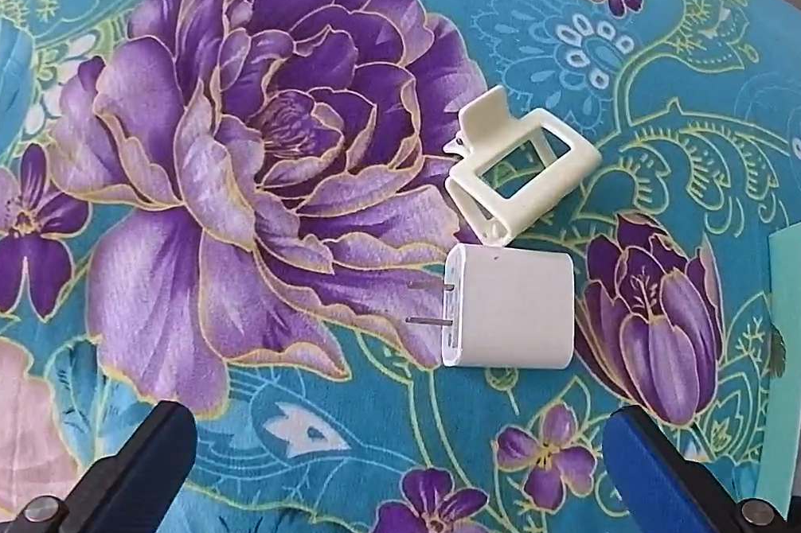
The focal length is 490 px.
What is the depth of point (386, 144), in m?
0.192
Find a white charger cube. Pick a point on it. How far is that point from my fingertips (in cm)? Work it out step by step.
Where the fingertips would meet: pixel (395, 389), depth ≈ 13.1 cm
White charger cube: pixel (508, 299), depth ≈ 15.8 cm
Ahead = object depth − fingertip depth = 15.8 − 13.1 = 2.7 cm
Right of the fingertips ≈ 3.7 cm
Down from the fingertips ≈ -2.3 cm
Distance = √(ahead² + right² + down²) = √(2.7² + 3.7² + (-2.3)²) = 5.1 cm
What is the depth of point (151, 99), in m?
0.182
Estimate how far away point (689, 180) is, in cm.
20.7
